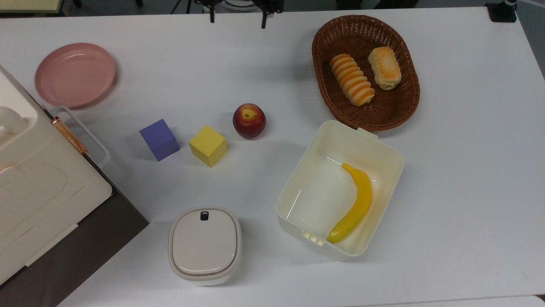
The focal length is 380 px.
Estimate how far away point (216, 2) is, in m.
0.63
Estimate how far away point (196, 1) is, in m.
0.63
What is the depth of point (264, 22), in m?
0.68
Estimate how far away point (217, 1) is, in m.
0.63
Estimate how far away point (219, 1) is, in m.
0.63
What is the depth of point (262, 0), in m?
0.64
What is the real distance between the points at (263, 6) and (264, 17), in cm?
2.7
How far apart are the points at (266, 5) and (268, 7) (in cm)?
0.5
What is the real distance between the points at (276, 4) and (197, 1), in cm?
13.2
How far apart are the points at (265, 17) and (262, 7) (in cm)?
2.5
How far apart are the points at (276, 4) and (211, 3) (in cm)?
10.9
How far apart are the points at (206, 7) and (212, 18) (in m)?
0.03
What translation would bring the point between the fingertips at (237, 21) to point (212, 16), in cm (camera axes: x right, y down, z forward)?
-4.2, -0.1, -2.0
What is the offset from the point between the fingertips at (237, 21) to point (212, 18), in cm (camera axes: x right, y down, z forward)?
-4.3, 0.2, -2.0
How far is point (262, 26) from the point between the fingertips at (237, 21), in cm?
4.8
